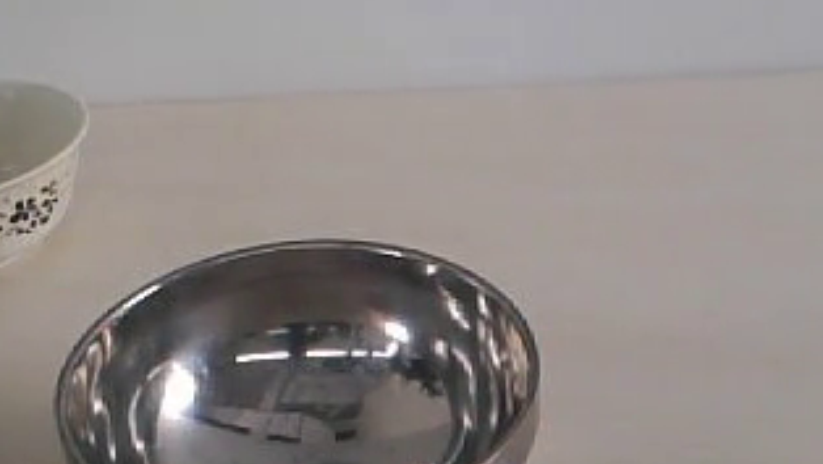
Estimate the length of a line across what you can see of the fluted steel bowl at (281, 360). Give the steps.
True span ≈ 13.2 cm
Edges: (56, 400), (535, 414)
Span in pixels = √((535 − 56)² + (414 − 400)²) = 479 px
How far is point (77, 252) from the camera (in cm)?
58.0
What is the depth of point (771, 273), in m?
0.513
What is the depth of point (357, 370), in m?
0.404
